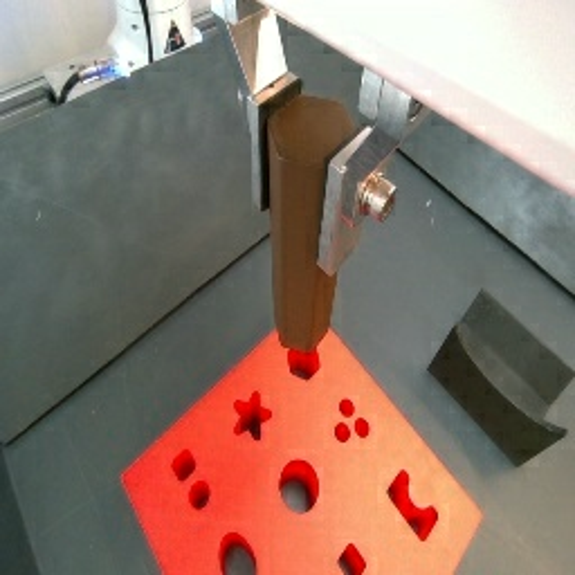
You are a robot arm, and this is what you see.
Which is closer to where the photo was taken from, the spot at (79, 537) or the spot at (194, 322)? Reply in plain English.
The spot at (79, 537), I think.

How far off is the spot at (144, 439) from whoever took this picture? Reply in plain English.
Maybe 37.2cm.

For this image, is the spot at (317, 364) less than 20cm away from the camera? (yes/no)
no

